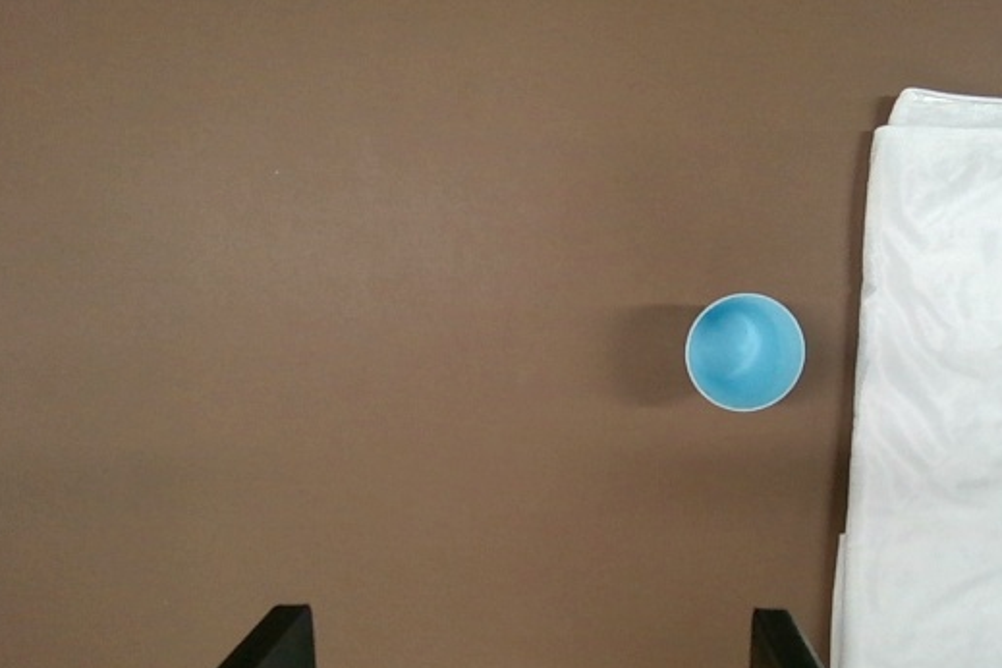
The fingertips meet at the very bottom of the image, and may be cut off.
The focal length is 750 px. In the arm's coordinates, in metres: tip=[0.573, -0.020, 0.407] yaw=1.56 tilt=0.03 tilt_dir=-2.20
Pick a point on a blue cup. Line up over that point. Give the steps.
Blue cup: pixel (748, 342)
Spot straight below the gripper: (582, 419)
Gap right in the picture ≈ 0.124 m
Gap up in the picture ≈ 0.057 m
Picture right, in the arm's axes = (cos(yaw), sin(yaw)) = (cos(1.56), sin(1.56)) = (0.011, 1.000)
Picture up, in the arm's axes = (-sin(yaw), cos(yaw)) = (-1.000, 0.011)
Move = gap right * picture right + gap up * picture up = 0.124 * (0.011, 1.000) + 0.057 * (-1.000, 0.011) = (-0.056, 0.125) m
Target = tip + move = (0.573, -0.020) + (-0.056, 0.125) = (0.517, 0.105) m
Length of the move = sqrt((-0.056)^2 + 0.125^2) = 0.137 m
Lined up to begin with (within 0.02 m)? 0.137 >= 0.02, so no
